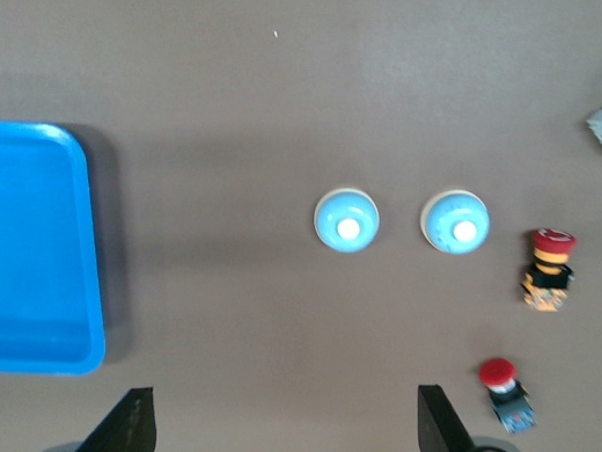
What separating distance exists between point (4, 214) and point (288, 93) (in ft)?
1.053

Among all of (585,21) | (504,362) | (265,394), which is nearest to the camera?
(585,21)

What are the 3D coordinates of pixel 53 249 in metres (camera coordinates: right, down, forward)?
(-0.261, 0.025, 0.478)

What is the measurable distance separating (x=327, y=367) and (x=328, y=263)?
0.123 metres

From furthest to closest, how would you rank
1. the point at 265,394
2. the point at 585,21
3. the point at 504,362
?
1. the point at 265,394
2. the point at 504,362
3. the point at 585,21

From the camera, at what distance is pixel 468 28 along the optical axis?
0.399 meters

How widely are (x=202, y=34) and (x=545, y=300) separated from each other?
0.418 metres

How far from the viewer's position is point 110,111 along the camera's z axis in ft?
1.439

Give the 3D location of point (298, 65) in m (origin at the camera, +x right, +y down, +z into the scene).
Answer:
(-0.003, -0.149, 0.418)

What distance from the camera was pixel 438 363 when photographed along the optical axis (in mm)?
488

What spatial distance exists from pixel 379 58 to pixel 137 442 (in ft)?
1.224

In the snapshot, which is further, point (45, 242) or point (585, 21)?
point (45, 242)

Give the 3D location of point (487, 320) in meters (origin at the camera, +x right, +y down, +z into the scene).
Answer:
(0.201, 0.101, 0.472)

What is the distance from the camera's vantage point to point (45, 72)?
433mm

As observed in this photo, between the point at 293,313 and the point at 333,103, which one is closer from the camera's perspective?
the point at 333,103

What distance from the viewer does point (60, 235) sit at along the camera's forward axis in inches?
18.64

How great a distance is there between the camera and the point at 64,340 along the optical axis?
0.501 m

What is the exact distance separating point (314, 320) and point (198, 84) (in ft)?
0.877

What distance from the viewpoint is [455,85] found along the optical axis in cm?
41.3

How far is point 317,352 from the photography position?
0.494 meters

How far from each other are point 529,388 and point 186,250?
0.407 metres

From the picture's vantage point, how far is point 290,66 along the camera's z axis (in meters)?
0.419

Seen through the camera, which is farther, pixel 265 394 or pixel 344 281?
pixel 265 394
